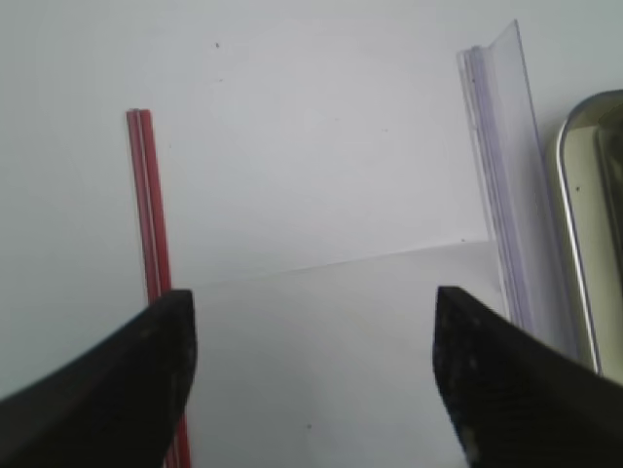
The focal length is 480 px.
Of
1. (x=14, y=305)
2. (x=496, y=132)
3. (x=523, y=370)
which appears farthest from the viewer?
(x=496, y=132)

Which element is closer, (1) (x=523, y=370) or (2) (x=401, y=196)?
(1) (x=523, y=370)

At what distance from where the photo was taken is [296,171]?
22.6 centimetres

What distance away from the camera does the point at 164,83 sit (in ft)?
0.735

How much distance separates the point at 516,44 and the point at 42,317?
257mm

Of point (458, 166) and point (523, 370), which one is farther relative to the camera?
point (458, 166)

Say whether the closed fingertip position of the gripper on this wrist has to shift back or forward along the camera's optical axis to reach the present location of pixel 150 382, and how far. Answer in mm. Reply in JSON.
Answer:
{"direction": "back", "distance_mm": 32}

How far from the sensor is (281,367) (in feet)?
0.715

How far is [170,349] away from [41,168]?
157 millimetres

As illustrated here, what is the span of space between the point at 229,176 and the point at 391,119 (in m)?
0.083

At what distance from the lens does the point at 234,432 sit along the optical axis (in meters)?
0.214

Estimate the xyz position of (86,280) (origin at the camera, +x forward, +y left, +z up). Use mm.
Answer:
(214, 101, -31)

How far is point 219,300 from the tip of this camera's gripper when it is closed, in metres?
0.107

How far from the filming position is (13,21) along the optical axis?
0.221m

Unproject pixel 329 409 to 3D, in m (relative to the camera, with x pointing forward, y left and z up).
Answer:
(0.218, -0.008, -0.090)

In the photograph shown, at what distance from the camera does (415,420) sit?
0.221 meters

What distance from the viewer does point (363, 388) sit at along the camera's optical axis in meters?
0.220

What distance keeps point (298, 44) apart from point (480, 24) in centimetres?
9.1

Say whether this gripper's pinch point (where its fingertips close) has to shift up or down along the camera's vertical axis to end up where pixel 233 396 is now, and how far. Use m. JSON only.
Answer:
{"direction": "down", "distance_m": 0.055}

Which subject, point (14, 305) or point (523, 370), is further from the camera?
point (14, 305)

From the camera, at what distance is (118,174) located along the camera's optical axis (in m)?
0.219

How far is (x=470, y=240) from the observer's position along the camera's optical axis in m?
0.230

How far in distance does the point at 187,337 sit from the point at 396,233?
137mm

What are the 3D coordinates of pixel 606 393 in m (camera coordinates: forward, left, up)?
(0.070, -0.043, -0.026)

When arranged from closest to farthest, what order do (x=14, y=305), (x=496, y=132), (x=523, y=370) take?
(x=523, y=370) < (x=14, y=305) < (x=496, y=132)

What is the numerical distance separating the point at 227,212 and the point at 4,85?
11.6cm

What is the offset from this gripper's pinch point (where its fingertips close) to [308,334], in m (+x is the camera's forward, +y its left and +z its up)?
(0.099, 0.003, -0.029)
